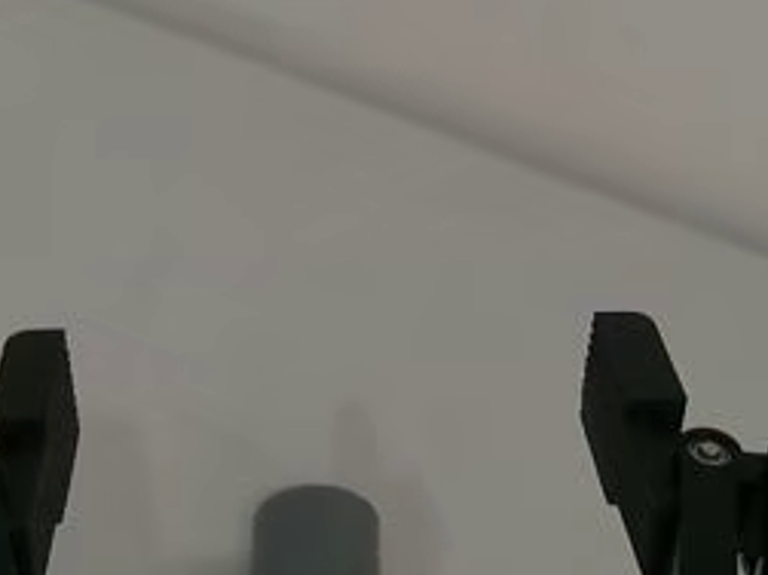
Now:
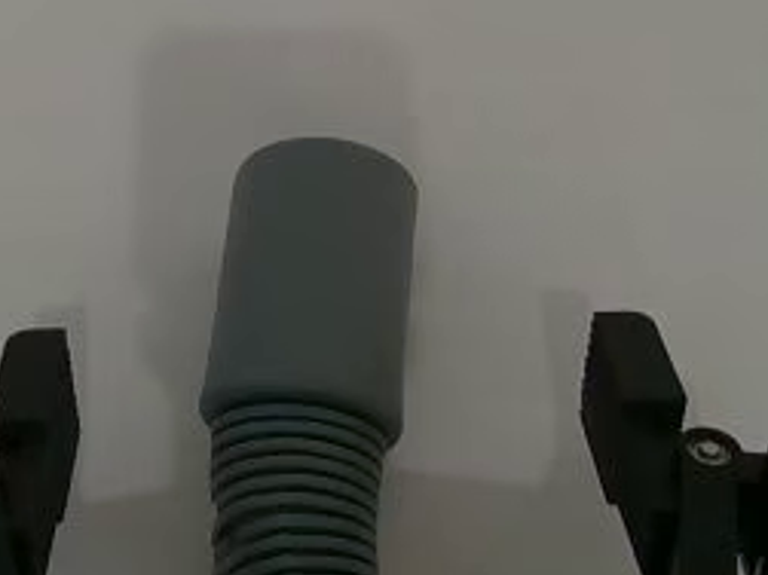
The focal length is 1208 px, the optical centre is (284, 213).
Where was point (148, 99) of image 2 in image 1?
[193, 493]
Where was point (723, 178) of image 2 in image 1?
[588, 558]
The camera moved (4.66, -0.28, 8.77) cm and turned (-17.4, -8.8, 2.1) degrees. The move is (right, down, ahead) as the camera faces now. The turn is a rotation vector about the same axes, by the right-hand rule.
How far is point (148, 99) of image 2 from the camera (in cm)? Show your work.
In image 1: (193, 493)
Lens distortion: small
With the camera's turn undone = (193, 493) rotated by (17.4, 8.8, -2.1) degrees = (384, 120)
Parallax in x = 384 − 148 = 236 px
Pixels from centre = 384 − 284 = 100 px
Depth = (focal length × move right − pixels from centre × move ahead) / parallax = (1208 × 4.66 − 100 × 8.77) / 236 = (5629.28 − 877) / 236 = 4752.28 / 236 = 20.1 cm
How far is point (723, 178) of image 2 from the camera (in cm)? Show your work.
In image 1: (588, 558)
Lens distortion: small
With the camera's turn undone = (588, 558) rotated by (17.4, 8.8, -2.1) degrees = (786, 175)
Parallax in x = 786 − 723 = 63 px
Pixels from centre = 786 − 284 = 502 px
Depth = (focal length × move right − pixels from centre × move ahead) / parallax = (1208 × 4.66 − 502 × 8.77) / 63 = (5629.28 − 4402.54) / 63 = 1226.74 / 63 = 19.5 cm
